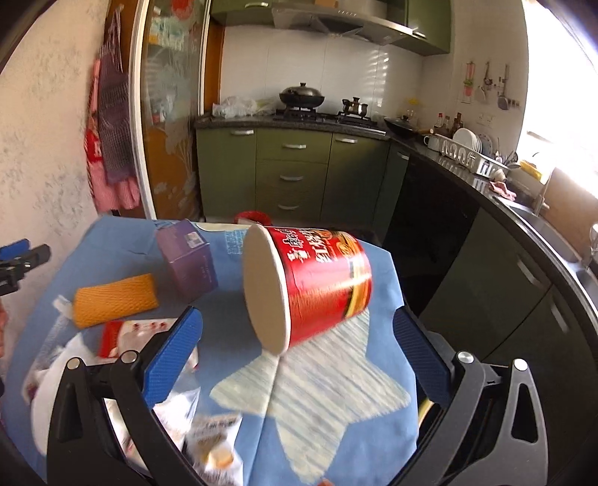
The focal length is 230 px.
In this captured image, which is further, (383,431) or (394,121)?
(394,121)

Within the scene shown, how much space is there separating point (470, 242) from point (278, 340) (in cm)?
80.9

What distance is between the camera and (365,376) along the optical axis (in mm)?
217

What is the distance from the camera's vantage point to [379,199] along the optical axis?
1.52 m

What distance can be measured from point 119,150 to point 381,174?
1515 millimetres

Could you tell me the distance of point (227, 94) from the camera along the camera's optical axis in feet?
4.89

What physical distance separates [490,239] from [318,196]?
3.693 feet

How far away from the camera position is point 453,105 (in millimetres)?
1109

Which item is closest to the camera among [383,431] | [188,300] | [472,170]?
[383,431]

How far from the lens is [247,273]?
0.26 m

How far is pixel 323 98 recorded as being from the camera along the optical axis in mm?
1313

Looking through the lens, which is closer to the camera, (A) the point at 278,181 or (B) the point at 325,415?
(B) the point at 325,415

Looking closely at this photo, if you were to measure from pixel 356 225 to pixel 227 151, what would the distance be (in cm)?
104.8

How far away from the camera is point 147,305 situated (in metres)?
0.25

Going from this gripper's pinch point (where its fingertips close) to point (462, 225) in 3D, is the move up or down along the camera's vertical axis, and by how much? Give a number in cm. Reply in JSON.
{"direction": "up", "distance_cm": 11.4}

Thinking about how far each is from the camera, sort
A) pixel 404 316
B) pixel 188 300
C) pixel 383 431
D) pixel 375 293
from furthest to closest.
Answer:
pixel 375 293 → pixel 188 300 → pixel 383 431 → pixel 404 316

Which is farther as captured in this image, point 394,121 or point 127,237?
point 394,121

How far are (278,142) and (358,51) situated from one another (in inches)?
43.08

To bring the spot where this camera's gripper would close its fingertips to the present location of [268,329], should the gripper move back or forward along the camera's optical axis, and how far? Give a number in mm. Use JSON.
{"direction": "forward", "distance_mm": 81}

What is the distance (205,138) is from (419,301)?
5.006 ft

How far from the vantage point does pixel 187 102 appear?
107.0 centimetres

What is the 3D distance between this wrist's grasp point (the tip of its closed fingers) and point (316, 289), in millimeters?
60

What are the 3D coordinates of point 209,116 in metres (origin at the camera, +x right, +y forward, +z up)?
(-0.602, 1.324, 0.889)

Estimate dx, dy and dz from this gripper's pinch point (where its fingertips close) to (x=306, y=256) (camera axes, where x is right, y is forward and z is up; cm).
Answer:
(0.7, 6.3, 2.7)

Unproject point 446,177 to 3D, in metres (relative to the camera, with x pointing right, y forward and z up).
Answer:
(0.631, 0.787, 0.288)

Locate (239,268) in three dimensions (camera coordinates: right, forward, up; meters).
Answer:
(-0.083, 0.328, -0.033)

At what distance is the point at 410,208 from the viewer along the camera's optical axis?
111.5cm
